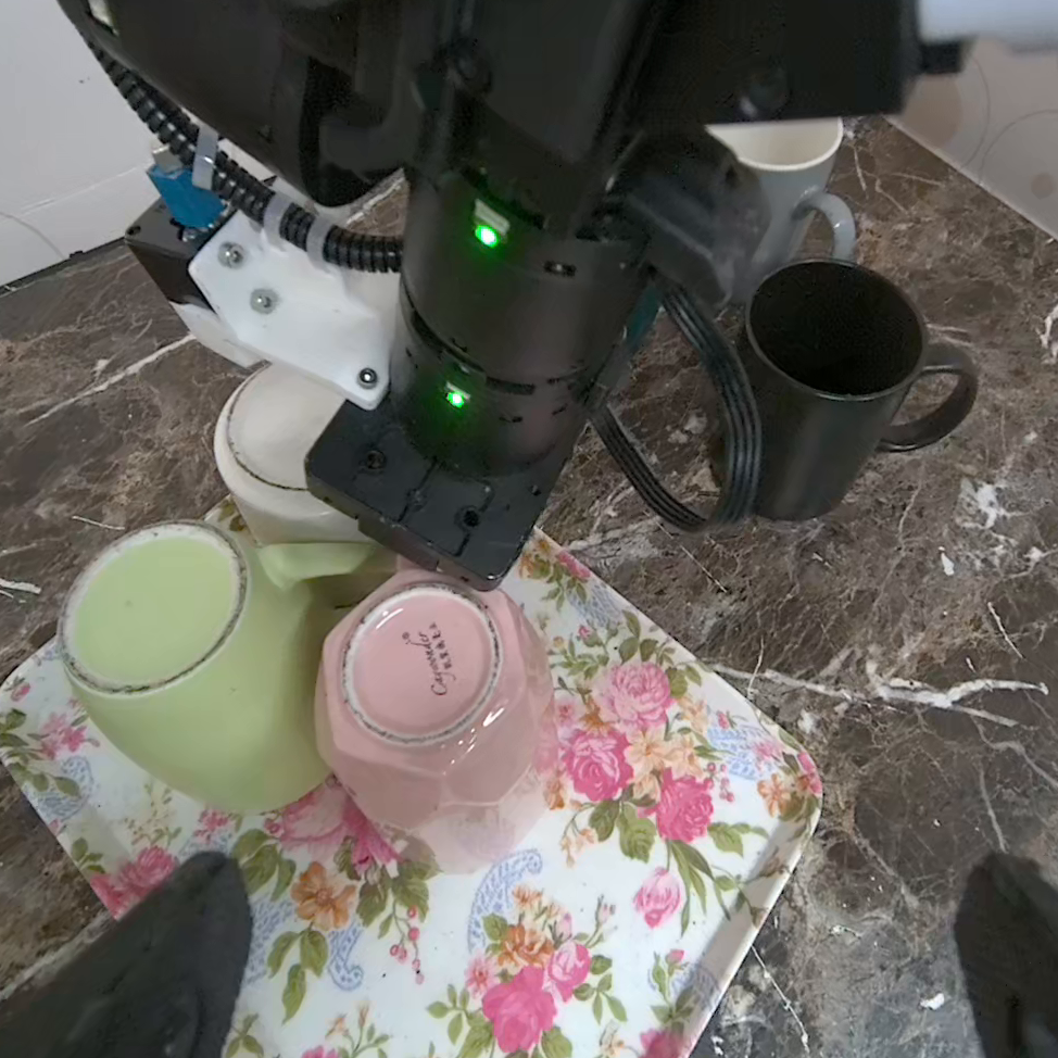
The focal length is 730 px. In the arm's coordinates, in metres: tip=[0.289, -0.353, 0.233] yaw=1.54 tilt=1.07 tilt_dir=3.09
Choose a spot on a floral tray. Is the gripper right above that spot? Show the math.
Floral tray: at (514, 994)
Where the gripper would land: (575, 970)
Gap right in the image ≈ -0.023 m
Gap up in the image ≈ -0.007 m
Image right, in the arm's axes = (cos(yaw), sin(yaw)) = (cos(1.54), sin(1.54)) = (0.031, 1.000)
Image up, in the arm's axes = (-sin(yaw), cos(yaw)) = (-1.000, 0.031)
Move = gap right × image right + gap up × image up = -0.023 × (0.031, 1.000) + (-0.007) × (-1.000, 0.031) = (0.006, -0.023) m
Target = tip + move = (0.289, -0.353) + (0.006, -0.023) = (0.295, -0.376) m
Length of the move = √(0.006² + (-0.023)²) = 0.024 m
Lined up (within 0.02 m)? 0.024 ≥ 0.02, so no
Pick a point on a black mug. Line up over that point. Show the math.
Black mug: at (840, 348)
Where the gripper would land: (575, 970)
Gap right in the image ≈ 0.125 m
Gap up in the image ≈ 0.244 m
Image right, in the arm's axes = (cos(yaw), sin(yaw)) = (cos(1.54), sin(1.54)) = (0.031, 1.000)
Image up, in the arm's axes = (-sin(yaw), cos(yaw)) = (-1.000, 0.031)
Move = gap right × image right + gap up × image up = 0.125 × (0.031, 1.000) + 0.244 × (-1.000, 0.031) = (-0.240, 0.133) m
Target = tip + move = (0.289, -0.353) + (-0.240, 0.133) = (0.049, -0.220) m
Length of the move = √((-0.240)² + 0.133²) = 0.274 m
Lined up before moving (within 0.02 m)? 0.274 ≥ 0.02, so no
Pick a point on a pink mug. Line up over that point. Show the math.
Pink mug: at (433, 687)
Where the gripper would land: (575, 970)
Gap right in the image ≈ -0.046 m
Gap up in the image ≈ 0.063 m
Image right, in the arm's axes = (cos(yaw), sin(yaw)) = (cos(1.54), sin(1.54)) = (0.031, 1.000)
Image up, in the arm's axes = (-sin(yaw), cos(yaw)) = (-1.000, 0.031)
Move = gap right × image right + gap up × image up = -0.046 × (0.031, 1.000) + 0.063 × (-1.000, 0.031) = (-0.064, -0.044) m
Target = tip + move = (0.289, -0.353) + (-0.064, -0.044) = (0.225, -0.397) m
Length of the move = √((-0.064)² + (-0.044)²) = 0.078 m
Lined up before moving (within 0.02 m)? 0.078 ≥ 0.02, so no
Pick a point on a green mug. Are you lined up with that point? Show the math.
Green mug: at (194, 619)
Where the gripper would land: (575, 970)
Gap right in the image ≈ -0.124 m
Gap up in the image ≈ 0.083 m
Image right, in the arm's axes = (cos(yaw), sin(yaw)) = (cos(1.54), sin(1.54)) = (0.031, 1.000)
Image up, in the arm's axes = (-sin(yaw), cos(yaw)) = (-1.000, 0.031)
Move = gap right × image right + gap up × image up = -0.124 × (0.031, 1.000) + 0.083 × (-1.000, 0.031) = (-0.087, -0.121) m
Target = tip + move = (0.289, -0.353) + (-0.087, -0.121) = (0.202, -0.474) m
Length of the move = √((-0.087)² + (-0.121)²) = 0.149 m
Lined up (within 0.02 m)? 0.149 ≥ 0.02, so no
